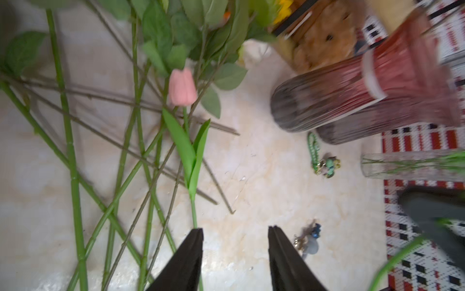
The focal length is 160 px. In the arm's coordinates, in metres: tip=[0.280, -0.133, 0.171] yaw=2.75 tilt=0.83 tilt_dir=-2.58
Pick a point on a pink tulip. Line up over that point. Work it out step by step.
Pink tulip: at (183, 91)
Going straight down, the gripper lands at: (174, 200)
Offset right in the image ~ -0.008 m, ignoring height (the point only appears right of the landing spot because of the viewpoint)
Offset up in the image ~ 0.127 m
Image right, in the arm's axes = (cos(yaw), sin(yaw)) = (cos(2.75), sin(2.75)) = (-0.924, 0.382)
Image up, in the arm's axes = (-sin(yaw), cos(yaw)) = (-0.382, -0.924)
Move = offset right * image right + offset up * image up = -0.008 * (-0.924, 0.382) + 0.127 * (-0.382, -0.924) = (-0.041, -0.120) m
New position = tip + move = (0.280, -0.133) + (-0.041, -0.120) = (0.239, -0.253) m
Distance to move = sqrt((-0.041)**2 + (-0.120)**2) = 0.127 m
Lined up before the move (within 0.02 m)? 0.127 >= 0.02, so no
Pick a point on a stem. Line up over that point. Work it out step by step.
Stem: at (60, 80)
Going straight down, the gripper lands at: (174, 200)
Offset right in the image ~ -0.128 m
Offset up in the image ~ 0.128 m
Image right, in the arm's axes = (cos(yaw), sin(yaw)) = (cos(2.75), sin(2.75)) = (-0.924, 0.382)
Image up, in the arm's axes = (-sin(yaw), cos(yaw)) = (-0.382, -0.924)
Move = offset right * image right + offset up * image up = -0.128 * (-0.924, 0.382) + 0.128 * (-0.382, -0.924) = (0.069, -0.167) m
New position = tip + move = (0.280, -0.133) + (0.069, -0.167) = (0.349, -0.300) m
Distance to move = sqrt(0.069**2 + (-0.167)**2) = 0.181 m
Lined up before the move (within 0.02 m)? 0.181 >= 0.02, so no
